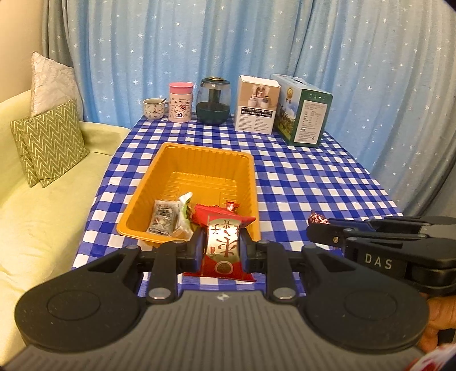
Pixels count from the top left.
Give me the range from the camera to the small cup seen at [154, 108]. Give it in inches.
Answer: 28.3
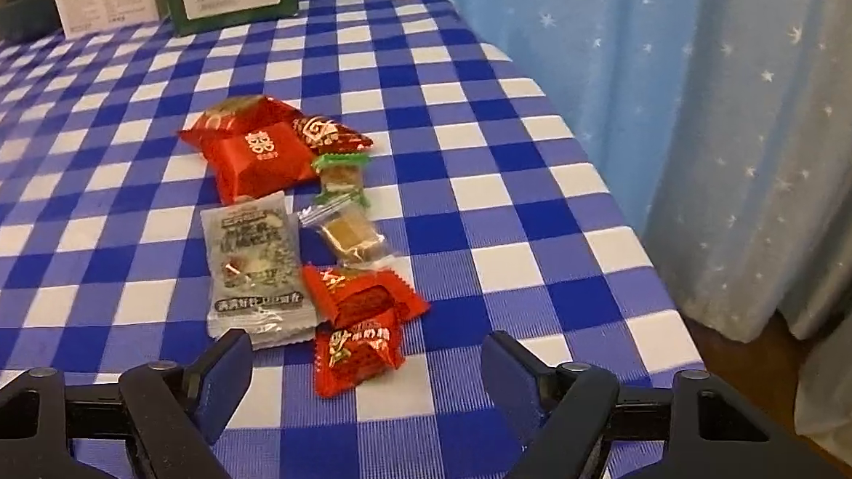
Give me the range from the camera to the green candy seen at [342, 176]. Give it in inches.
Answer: 11.1
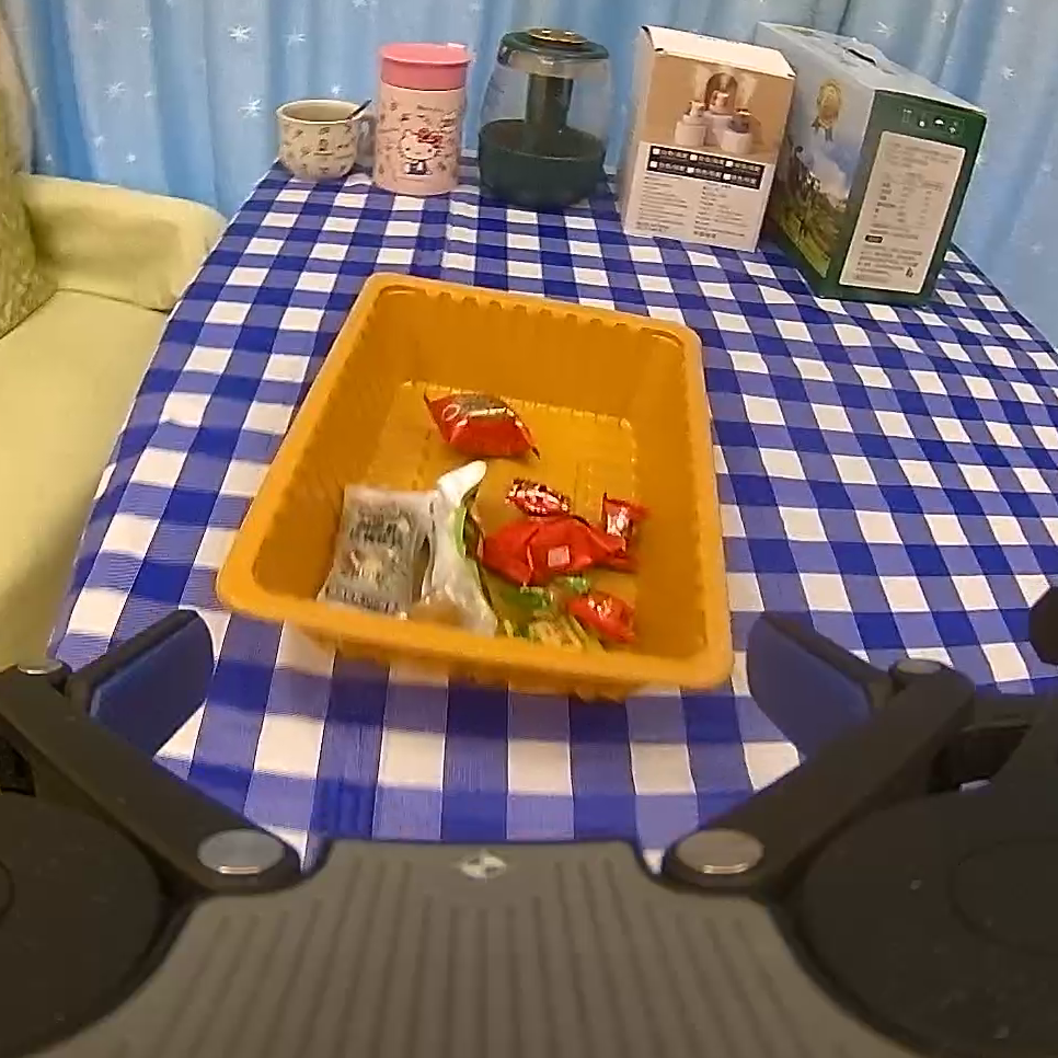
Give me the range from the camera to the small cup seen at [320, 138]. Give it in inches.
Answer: 29.7
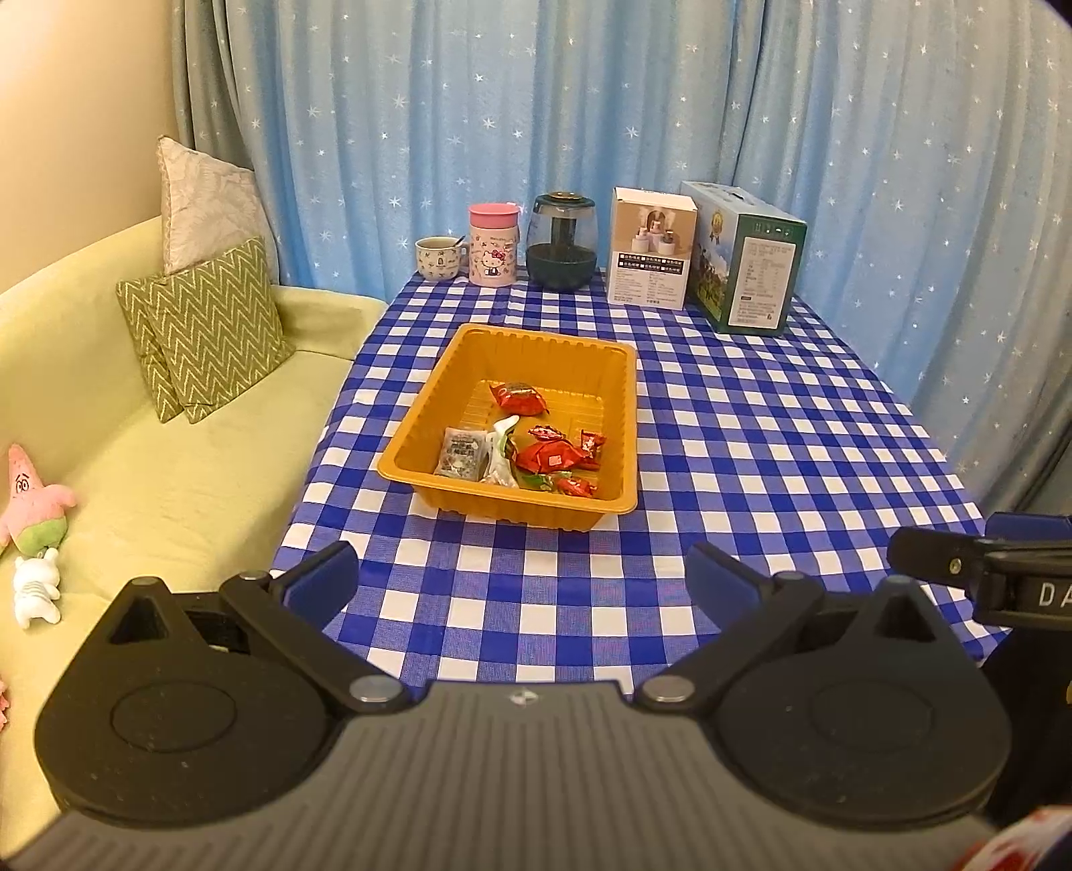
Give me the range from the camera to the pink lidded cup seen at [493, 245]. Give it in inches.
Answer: 32.7
